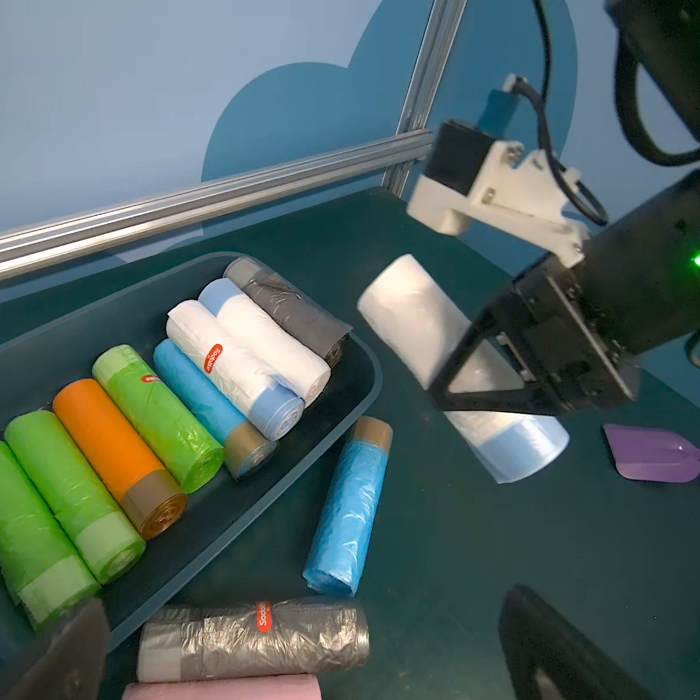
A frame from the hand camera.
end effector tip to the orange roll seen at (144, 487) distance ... 23.7 centimetres
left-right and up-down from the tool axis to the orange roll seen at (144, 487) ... 11.7 centimetres left / 11.7 centimetres down
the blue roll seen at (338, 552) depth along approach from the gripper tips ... 14.9 centimetres
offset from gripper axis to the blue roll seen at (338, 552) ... 3.1 centimetres right / 15.9 centimetres down
